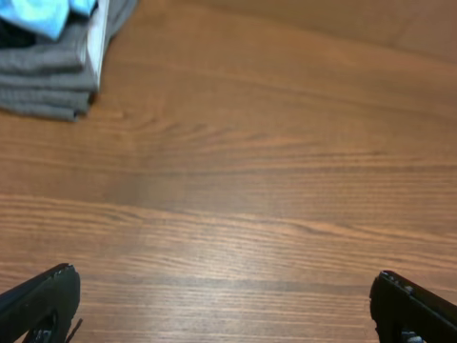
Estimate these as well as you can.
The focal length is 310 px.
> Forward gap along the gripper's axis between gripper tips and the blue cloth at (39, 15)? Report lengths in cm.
about 26.3 centimeters
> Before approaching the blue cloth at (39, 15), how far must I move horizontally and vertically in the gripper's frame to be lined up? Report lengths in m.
left by 0.183 meters / up by 0.078 meters
